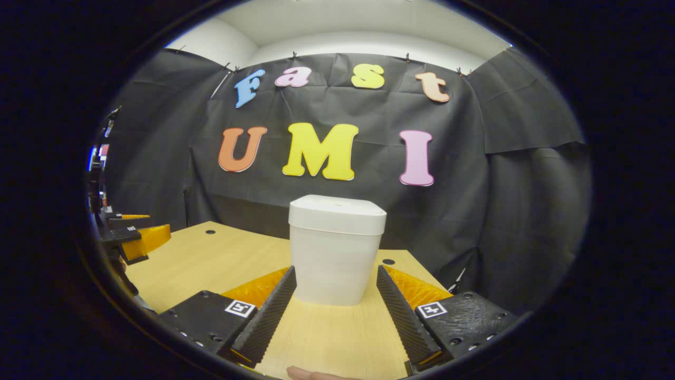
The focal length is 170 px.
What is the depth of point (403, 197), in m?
0.742
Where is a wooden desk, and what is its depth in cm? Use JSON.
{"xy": [211, 264], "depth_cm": 41.9}
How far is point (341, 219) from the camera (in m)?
0.314
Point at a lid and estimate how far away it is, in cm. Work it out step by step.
Location: (337, 214)
Edges: (289, 209), (385, 220)
Size in the image = sqrt((385 - 289)^2 + (220 - 209)^2) = 97 px
Real size ≈ 19.0 cm
Depth = focal length * real size / size in the image = 170 * 19.0 / 97 = 33.3 cm
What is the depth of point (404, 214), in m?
0.752
